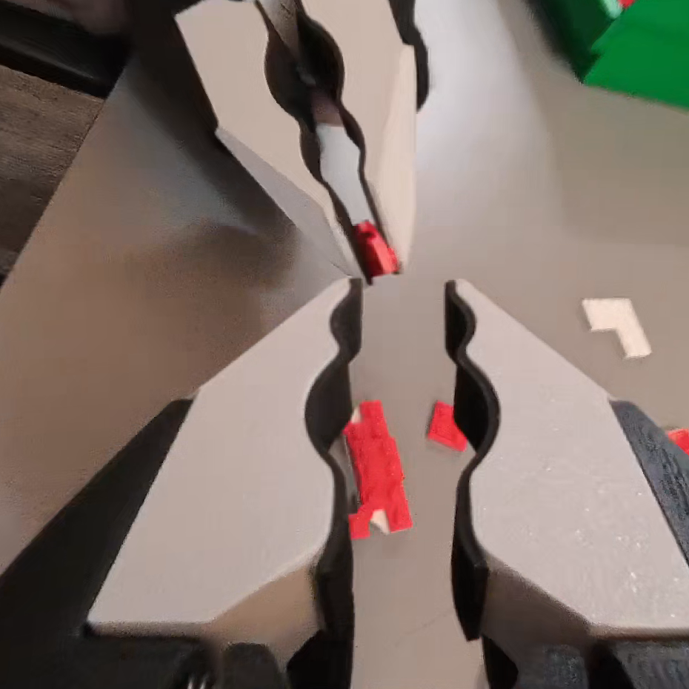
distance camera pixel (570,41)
40.3 centimetres

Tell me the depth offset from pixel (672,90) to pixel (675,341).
-10.3 centimetres

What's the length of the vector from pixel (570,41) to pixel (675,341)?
23.3 centimetres

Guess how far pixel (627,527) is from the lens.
7.1 centimetres

